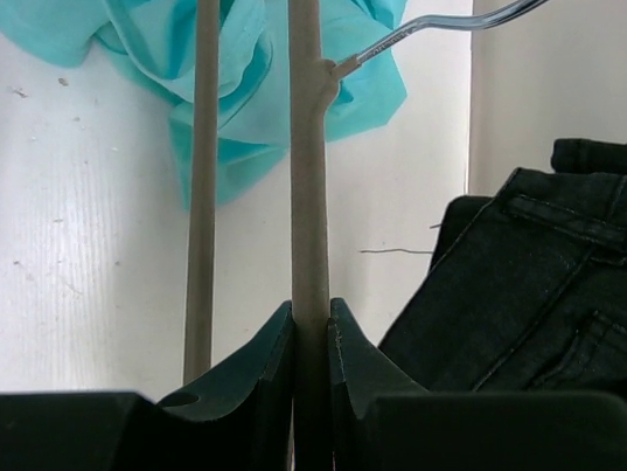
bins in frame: no
the bar located at (311,200) depth: 12.7 cm
pixel of the black garment: (563,270)
the point at (564,262) distance from viewpoint: 18.7 cm
the point at (36,74) z-depth: 30.9 cm
